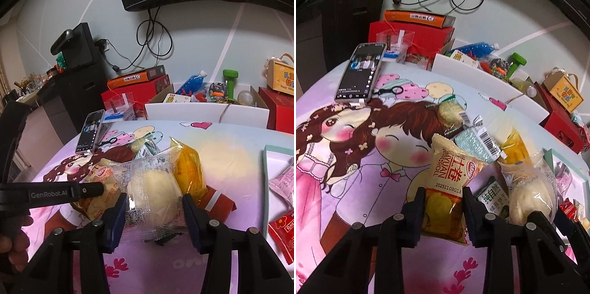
Question: depth from camera for the yellow packet at <189, 174>
(Unit: m) Format: JSON
Answer: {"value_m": 0.142}

Question: Is point <177, 89> more than 0.98 m from where the picture was taken? Format: JSON
Answer: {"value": false}

Question: At what distance from the camera does the teal-rimmed tray at <267, 177> appear, in m? Format: JSON
Answer: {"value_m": 0.145}

Question: Work out how far point <125, 227> is from the camera's viewpoint. (Unit: m) Format: JSON
Answer: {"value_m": 0.101}

Question: Could you tell me how far apart the yellow packet at <189, 174> and point <63, 145> really are, in m? Format: JSON
Answer: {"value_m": 0.961}

